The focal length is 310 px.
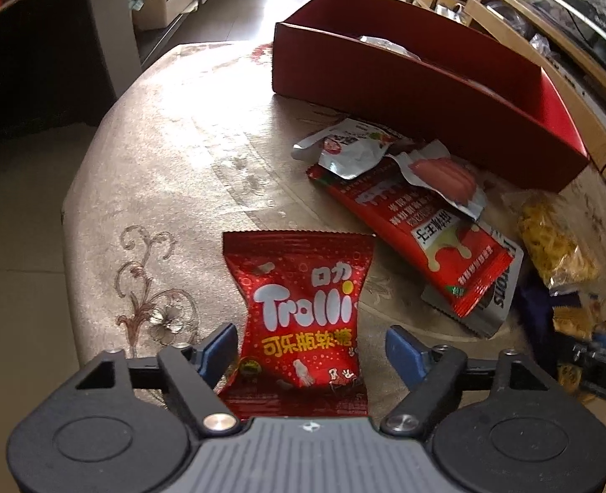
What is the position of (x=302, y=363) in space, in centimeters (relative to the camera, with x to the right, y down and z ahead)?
(-0.1, 4.9, 12.5)

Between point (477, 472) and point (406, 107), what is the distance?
0.228m

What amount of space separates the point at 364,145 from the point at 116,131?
191 millimetres

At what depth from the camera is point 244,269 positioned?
0.450 feet

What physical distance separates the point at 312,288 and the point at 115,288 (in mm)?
112

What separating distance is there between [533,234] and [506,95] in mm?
231

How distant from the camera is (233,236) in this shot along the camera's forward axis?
0.450ft

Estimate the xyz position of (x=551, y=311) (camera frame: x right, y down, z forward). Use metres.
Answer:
(0.170, 0.043, 0.161)

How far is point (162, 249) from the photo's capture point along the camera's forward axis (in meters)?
0.166

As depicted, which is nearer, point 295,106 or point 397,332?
point 397,332

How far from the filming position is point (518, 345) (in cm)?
16.4

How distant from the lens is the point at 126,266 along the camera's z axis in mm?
159

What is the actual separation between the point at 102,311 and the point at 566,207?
1.089 ft

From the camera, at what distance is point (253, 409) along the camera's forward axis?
12.0 cm

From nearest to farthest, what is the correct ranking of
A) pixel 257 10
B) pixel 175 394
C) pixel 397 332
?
pixel 175 394 → pixel 397 332 → pixel 257 10

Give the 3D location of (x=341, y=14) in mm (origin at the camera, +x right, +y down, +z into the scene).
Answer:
(42, -269, 286)

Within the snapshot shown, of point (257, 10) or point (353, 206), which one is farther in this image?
point (257, 10)

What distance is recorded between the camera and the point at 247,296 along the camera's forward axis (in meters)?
0.130

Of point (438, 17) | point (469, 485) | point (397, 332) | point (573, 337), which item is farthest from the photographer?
point (438, 17)

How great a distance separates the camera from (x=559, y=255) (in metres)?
0.160

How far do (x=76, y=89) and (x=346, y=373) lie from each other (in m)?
0.534

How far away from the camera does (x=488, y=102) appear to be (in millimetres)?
175

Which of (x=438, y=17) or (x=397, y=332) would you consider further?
(x=438, y=17)
